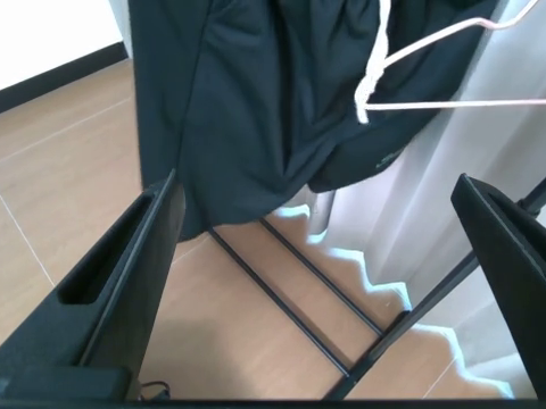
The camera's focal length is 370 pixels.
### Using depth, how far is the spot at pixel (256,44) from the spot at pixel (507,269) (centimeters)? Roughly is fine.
41

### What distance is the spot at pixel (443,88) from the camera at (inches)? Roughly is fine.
23

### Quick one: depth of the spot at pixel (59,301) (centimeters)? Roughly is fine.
10

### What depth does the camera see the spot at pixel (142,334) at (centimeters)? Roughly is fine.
12

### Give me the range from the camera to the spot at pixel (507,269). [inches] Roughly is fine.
4

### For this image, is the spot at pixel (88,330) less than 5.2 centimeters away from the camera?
no

